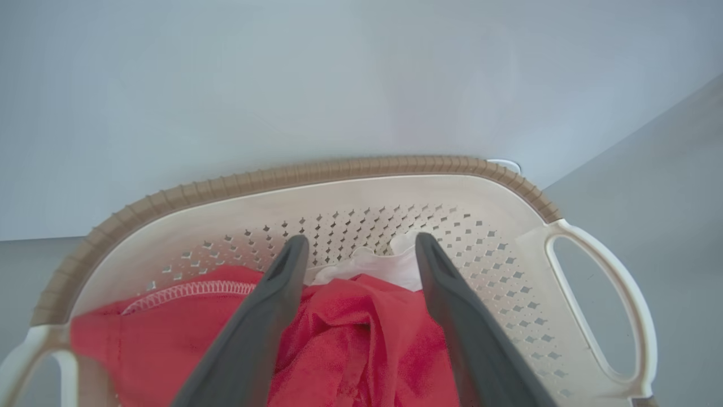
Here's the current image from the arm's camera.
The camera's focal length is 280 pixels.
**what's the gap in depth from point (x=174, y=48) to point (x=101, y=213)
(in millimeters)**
About 82 millimetres.

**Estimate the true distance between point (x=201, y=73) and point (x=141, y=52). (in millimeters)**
16 millimetres

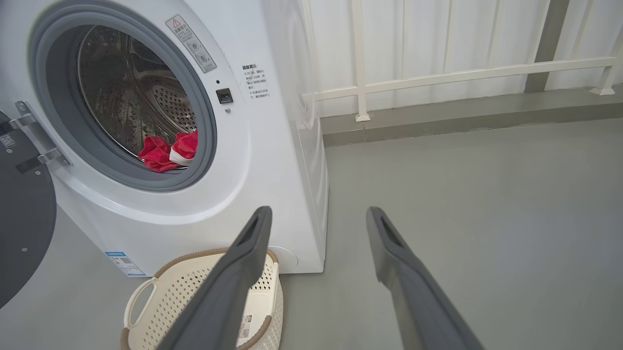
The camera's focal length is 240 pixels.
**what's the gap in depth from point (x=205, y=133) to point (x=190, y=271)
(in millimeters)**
About 147 millimetres.

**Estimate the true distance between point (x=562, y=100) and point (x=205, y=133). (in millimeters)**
1411 millimetres

